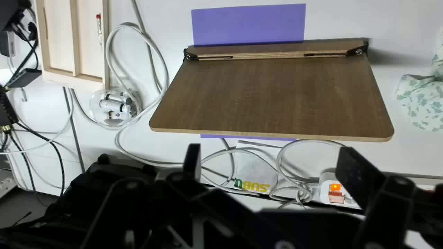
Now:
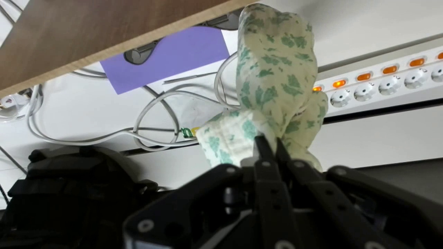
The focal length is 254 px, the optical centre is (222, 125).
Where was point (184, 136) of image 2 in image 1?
[235, 185]
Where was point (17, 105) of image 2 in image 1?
[120, 119]
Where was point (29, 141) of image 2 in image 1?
[106, 146]
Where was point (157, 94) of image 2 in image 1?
[229, 147]
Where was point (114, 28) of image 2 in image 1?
[267, 120]
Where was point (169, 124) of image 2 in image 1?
[227, 172]
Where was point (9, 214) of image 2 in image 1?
[66, 201]
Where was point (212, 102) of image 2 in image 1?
[271, 168]
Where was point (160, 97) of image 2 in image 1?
[231, 150]
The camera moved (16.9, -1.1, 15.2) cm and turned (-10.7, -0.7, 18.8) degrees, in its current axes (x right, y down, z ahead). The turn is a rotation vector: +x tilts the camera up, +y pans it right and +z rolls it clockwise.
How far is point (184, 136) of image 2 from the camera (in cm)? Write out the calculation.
In image 1: (235, 185)
Lens distortion: small
Without the rotation = (235, 185) rotated by (10.7, 0.7, -18.8) degrees = (248, 130)
Parallax in x = 248 - 184 = 64 px
Pixels from centre = 248 - 222 = 26 px
Depth = (focal length · move right - pixels from centre · move ahead) / parallax = (254 · 16.9 - 26 · 15.2) / 64 = (4292.6 - 395.2) / 64 = 3897.4 / 64 = 60.9 cm
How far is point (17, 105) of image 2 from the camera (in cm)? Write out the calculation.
In image 1: (120, 119)
Lens distortion: small
Without the rotation = (120, 119) rotated by (10.7, 0.7, -18.8) degrees = (118, 105)
Parallax in x = 118 - 17 = 101 px
Pixels from centre = 118 - 222 = -104 px
Depth = (focal length · move right - pixels from centre · move ahead) / parallax = (254 · 16.9 - (-104) · 15.2) / 101 = (4292.6 - (-1580.8)) / 101 = 5873.4 / 101 = 58.2 cm
